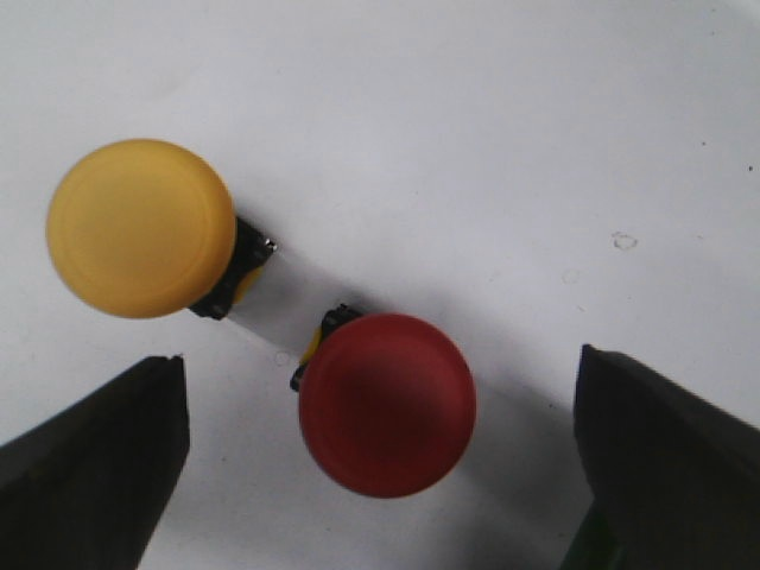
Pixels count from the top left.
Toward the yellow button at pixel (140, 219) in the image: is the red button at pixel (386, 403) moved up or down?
up
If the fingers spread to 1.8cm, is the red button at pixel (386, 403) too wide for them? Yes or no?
yes
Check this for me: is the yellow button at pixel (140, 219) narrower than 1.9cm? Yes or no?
no
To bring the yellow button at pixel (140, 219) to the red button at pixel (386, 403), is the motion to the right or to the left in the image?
right
